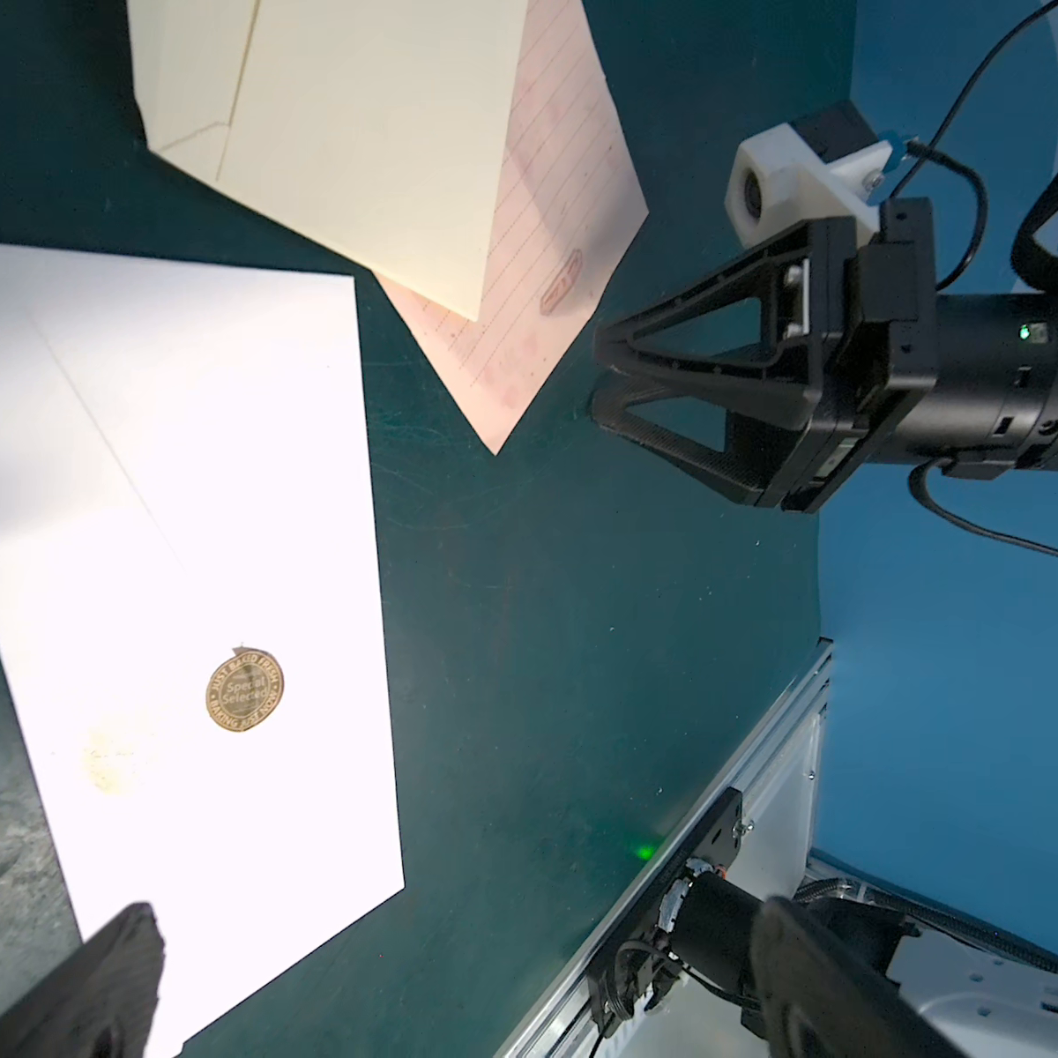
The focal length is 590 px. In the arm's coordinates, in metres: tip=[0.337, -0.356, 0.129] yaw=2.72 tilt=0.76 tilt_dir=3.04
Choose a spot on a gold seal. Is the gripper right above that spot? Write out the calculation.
Gold seal: pixel (248, 685)
Where the gripper would land: (204, 680)
Error right in the picture ≈ 0.013 m
Error up in the picture ≈ -0.005 m
Picture right, in the arm's axes = (cos(yaw), sin(yaw)) = (cos(2.72), sin(2.72)) = (-0.912, 0.409)
Picture up, in the arm's axes = (-sin(yaw), cos(yaw)) = (-0.409, -0.912)
Move = error right × picture right + error up × picture up = 0.013 × (-0.912, 0.409) + (-0.005) × (-0.409, -0.912) = (-0.010, 0.010) m
Target = tip + move = (0.337, -0.356) + (-0.010, 0.010) = (0.327, -0.346) m
Distance to move = √((-0.010)² + 0.010²) = 0.014 m
Lined up (within 0.02 m)? 0.014 < 0.02, so yes
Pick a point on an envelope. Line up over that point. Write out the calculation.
Envelope: pixel (336, 112)
Where the gripper would land: (204, 680)
Error right in the picture ≈ 0.051 m
Error up in the picture ≈ 0.149 m
Picture right, in the arm's axes = (cos(yaw), sin(yaw)) = (cos(2.72), sin(2.72)) = (-0.912, 0.409)
Picture up, in the arm's axes = (-sin(yaw), cos(yaw)) = (-0.409, -0.912)
Move = error right × picture right + error up × picture up = 0.051 × (-0.912, 0.409) + 0.149 × (-0.409, -0.912) = (-0.107, -0.115) m
Target = tip + move = (0.337, -0.356) + (-0.107, -0.115) = (0.230, -0.471) m
Distance to move = √((-0.107)² + (-0.115)²) = 0.157 m
Already lined up (within 0.02 m)? 0.157 ≥ 0.02, so no
